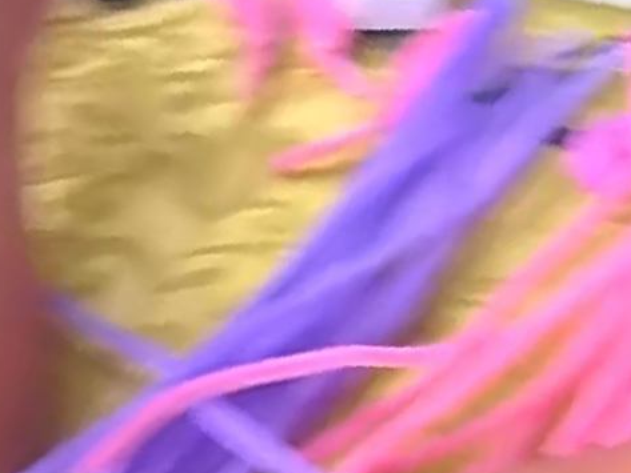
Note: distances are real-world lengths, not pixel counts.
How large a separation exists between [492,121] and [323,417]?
149mm

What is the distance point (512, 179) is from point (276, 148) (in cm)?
13.2

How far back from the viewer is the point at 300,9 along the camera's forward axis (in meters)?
0.514

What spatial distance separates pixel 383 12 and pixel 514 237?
0.591 feet

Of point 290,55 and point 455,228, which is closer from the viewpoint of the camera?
point 455,228

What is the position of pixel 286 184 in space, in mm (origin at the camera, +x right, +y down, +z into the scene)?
(-13, -24, 462)

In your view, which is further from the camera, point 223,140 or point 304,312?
point 223,140

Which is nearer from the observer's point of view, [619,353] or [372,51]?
[619,353]

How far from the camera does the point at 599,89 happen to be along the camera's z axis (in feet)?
1.323

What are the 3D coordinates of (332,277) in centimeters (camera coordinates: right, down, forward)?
(0.6, 1.5, 36.4)

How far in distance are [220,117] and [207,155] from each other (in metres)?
0.024

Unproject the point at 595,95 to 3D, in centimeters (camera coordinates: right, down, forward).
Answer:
(11.5, -5.8, 40.2)

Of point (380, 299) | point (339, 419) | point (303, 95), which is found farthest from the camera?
point (303, 95)

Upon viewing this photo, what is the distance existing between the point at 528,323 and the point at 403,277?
0.051 metres

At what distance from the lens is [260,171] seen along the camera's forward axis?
46.4cm

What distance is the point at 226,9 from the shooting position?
20.40 inches

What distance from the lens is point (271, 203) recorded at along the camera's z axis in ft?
1.487

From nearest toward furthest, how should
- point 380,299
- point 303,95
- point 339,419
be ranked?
point 339,419, point 380,299, point 303,95

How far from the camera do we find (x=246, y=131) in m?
0.478

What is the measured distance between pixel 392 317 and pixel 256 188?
12.7 cm

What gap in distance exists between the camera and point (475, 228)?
0.375 meters

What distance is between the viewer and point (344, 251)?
371 millimetres

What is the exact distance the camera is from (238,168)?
463mm
